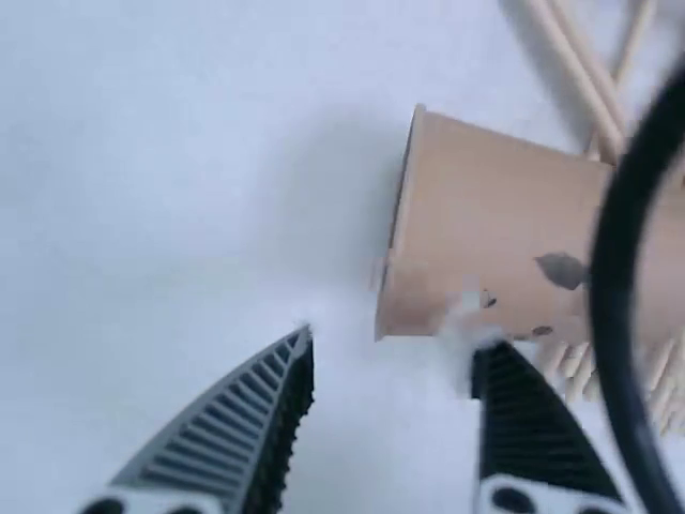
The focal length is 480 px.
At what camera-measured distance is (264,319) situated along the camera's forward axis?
0.222 metres

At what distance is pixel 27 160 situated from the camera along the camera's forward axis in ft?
0.714

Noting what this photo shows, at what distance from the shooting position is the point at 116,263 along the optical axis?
22.6 cm

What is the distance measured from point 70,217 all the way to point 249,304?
0.092m

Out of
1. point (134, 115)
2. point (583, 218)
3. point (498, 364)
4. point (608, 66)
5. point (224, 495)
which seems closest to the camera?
point (224, 495)

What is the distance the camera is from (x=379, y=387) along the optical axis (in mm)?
222

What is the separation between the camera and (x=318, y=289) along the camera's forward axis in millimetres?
213

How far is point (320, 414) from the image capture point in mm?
231

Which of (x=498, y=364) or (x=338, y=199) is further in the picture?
(x=338, y=199)

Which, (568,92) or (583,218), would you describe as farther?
(568,92)

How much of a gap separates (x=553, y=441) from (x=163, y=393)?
0.202m

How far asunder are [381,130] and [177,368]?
14.9 cm

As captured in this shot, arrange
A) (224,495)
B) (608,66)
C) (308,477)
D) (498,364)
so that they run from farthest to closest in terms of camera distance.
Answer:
(308,477), (608,66), (498,364), (224,495)

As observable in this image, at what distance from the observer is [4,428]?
265 millimetres

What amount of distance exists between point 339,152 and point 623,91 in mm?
105

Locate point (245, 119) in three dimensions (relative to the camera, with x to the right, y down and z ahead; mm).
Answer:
(-40, -57, 198)

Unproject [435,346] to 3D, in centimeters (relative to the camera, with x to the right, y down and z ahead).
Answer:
(4.0, 3.9, 21.2)

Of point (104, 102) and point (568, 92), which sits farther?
point (104, 102)

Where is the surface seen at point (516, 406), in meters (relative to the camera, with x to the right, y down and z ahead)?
(0.035, 0.030, 0.099)

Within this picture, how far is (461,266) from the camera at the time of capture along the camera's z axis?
13.0 cm

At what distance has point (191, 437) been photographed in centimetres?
9.0

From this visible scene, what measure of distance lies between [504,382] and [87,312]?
20.5 cm

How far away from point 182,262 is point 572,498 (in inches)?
7.27
